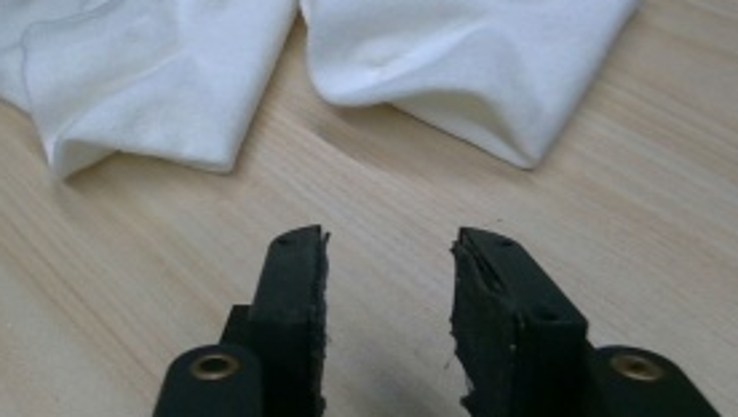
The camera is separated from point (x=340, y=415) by 123mm.
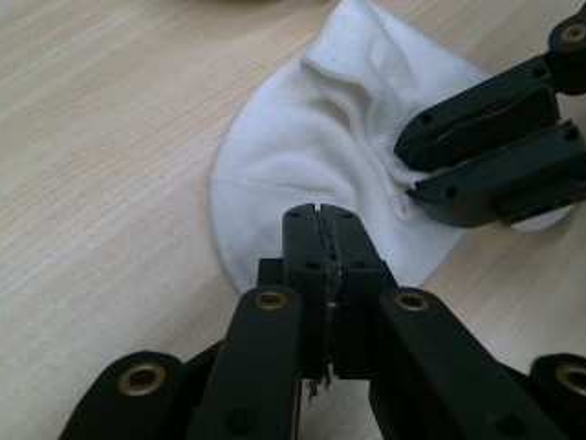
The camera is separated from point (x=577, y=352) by 112mm.
